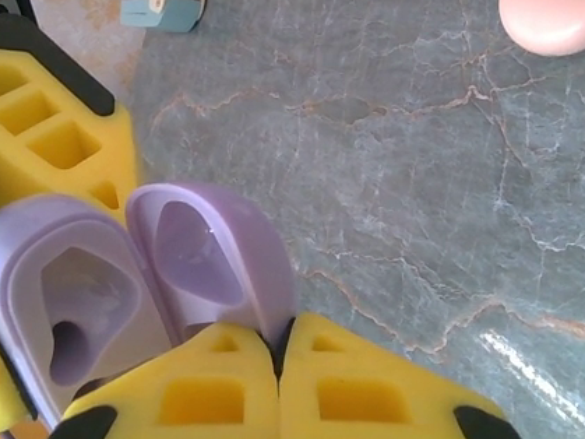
Where should a robot be, right or left of the lilac case at (76,305), to pull it away from the side edge of the picture it's nearest?
right

If an object at the centre and the lilac case at (76,305) were listed from right to left, would the lilac case at (76,305) be listed after or before the centre object?
after

